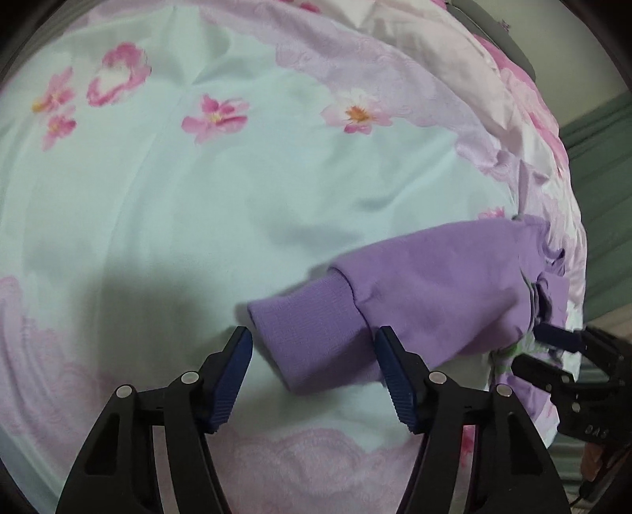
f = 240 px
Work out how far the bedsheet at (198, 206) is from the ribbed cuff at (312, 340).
9.6 centimeters.

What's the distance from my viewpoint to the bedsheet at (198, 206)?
12.3 centimeters.

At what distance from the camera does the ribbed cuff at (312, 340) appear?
11.6 centimeters.

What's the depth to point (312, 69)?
17.0 centimeters.

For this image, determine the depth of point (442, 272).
13.9 centimeters.

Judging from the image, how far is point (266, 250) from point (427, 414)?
11.2 centimeters.

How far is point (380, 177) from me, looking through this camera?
16.1 centimeters.

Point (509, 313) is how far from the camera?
15.1 centimeters.

